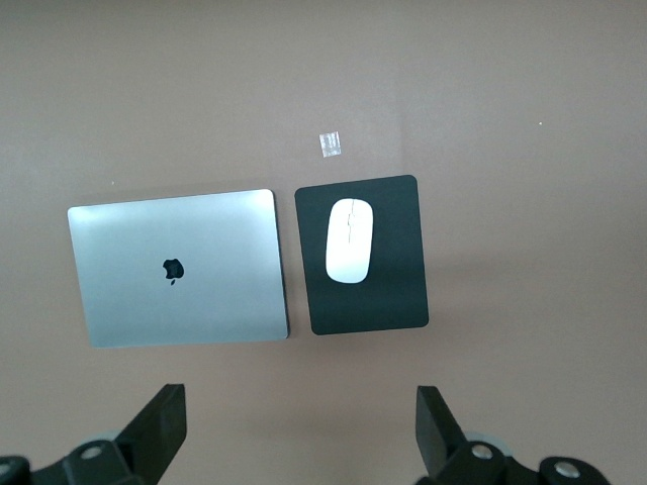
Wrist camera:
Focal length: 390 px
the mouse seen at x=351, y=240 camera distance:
51.0 centimeters
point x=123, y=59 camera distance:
52.8 centimeters
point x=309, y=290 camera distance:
54.5 centimeters
